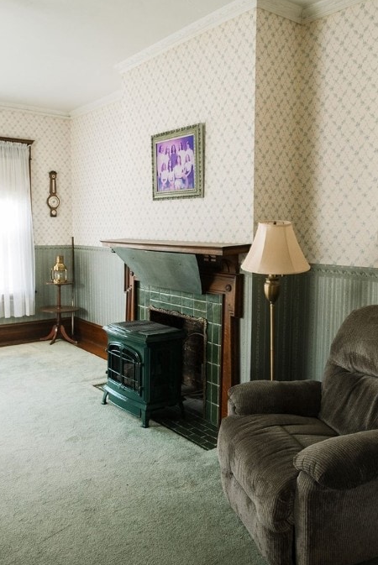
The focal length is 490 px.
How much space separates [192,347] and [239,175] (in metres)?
1.47

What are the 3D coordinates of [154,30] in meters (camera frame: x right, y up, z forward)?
(-0.25, 1.83, 3.49)

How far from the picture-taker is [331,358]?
2678 mm

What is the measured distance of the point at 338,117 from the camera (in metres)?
3.04

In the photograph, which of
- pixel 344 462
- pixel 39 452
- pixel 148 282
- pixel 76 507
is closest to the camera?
pixel 344 462

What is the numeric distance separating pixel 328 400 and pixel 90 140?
14.2 feet

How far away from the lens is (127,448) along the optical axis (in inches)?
121

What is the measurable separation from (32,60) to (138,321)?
2419 mm

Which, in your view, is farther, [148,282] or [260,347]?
[148,282]

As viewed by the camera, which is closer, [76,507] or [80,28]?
[76,507]

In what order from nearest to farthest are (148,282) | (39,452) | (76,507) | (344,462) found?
(344,462), (76,507), (39,452), (148,282)

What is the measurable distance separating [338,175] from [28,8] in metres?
2.28

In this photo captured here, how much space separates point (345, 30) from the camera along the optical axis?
116 inches

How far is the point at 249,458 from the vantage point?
82.8 inches

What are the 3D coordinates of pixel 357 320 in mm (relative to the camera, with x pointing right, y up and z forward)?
(886, -198, 2581)

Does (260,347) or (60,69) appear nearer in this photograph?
(260,347)

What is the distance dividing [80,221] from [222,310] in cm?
329

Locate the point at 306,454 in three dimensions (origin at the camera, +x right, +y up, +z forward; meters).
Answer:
(0.45, -0.66, 1.89)

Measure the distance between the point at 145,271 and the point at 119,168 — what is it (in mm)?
1813

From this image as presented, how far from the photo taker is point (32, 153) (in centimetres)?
585

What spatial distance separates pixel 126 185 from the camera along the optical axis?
4.32 m

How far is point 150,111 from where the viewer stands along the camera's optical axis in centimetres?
398

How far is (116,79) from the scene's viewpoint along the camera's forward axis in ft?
15.3
